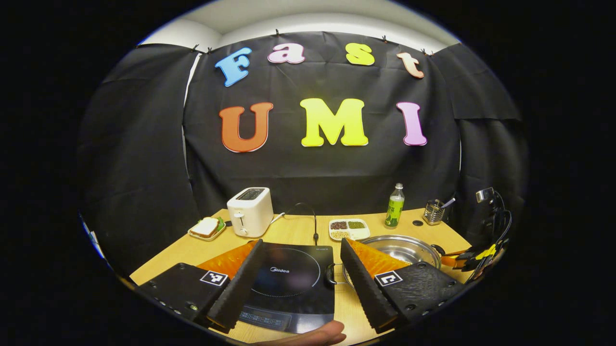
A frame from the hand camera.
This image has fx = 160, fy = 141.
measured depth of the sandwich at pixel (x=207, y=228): 45.4 cm.
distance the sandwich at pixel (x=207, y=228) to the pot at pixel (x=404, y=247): 65.9 cm.
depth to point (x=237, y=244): 42.9 cm.
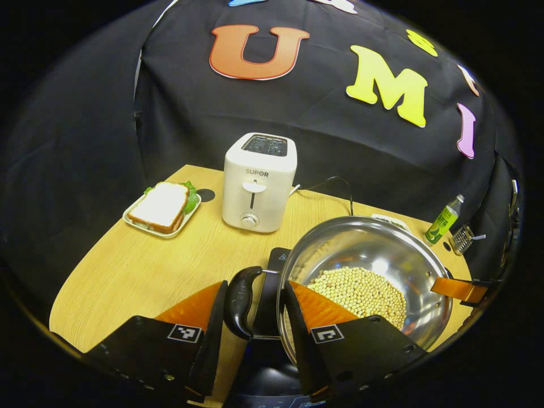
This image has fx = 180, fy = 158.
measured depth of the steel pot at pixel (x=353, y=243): 22.2 cm.
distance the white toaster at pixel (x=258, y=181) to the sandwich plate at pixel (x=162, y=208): 19.2 cm.
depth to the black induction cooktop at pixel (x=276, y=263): 24.4 cm.
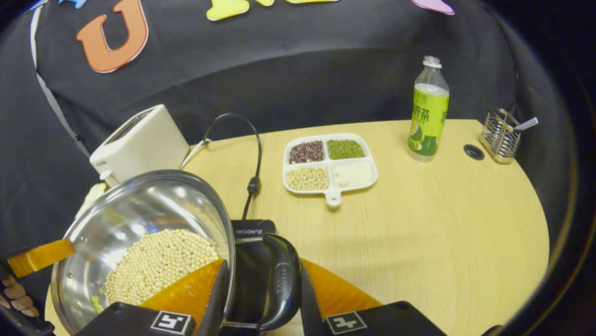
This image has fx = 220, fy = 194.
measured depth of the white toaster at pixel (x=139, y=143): 30.3 cm.
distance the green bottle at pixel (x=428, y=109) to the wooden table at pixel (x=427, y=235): 21.3 cm.
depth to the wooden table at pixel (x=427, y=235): 23.9 cm.
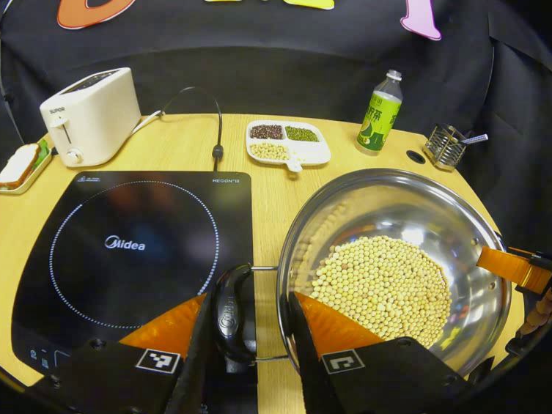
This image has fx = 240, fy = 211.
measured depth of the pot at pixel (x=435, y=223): 22.6 cm.
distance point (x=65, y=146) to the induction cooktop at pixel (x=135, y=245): 26.6 cm.
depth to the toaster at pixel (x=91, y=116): 24.8 cm.
